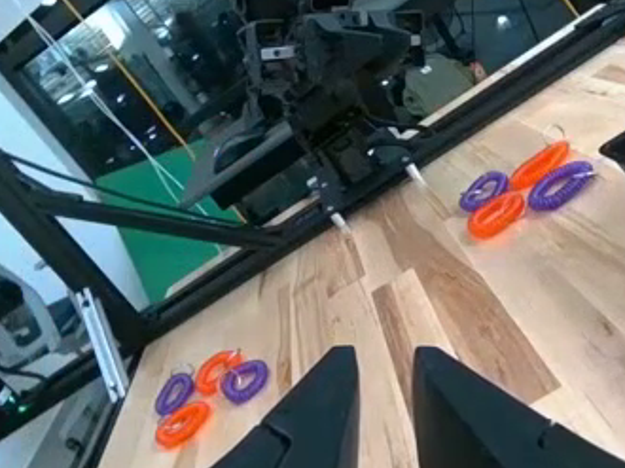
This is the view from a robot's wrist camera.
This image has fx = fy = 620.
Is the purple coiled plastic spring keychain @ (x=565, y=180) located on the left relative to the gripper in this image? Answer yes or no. no
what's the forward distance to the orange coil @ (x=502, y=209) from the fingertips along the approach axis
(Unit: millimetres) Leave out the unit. 416
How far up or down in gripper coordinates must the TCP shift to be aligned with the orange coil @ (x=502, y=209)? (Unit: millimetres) 84 down
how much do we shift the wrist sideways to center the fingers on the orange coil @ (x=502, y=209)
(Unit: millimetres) 133 to the right
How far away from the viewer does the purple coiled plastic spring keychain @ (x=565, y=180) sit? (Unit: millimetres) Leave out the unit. 507
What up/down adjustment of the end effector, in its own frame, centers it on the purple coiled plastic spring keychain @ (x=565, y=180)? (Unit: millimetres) 56 down
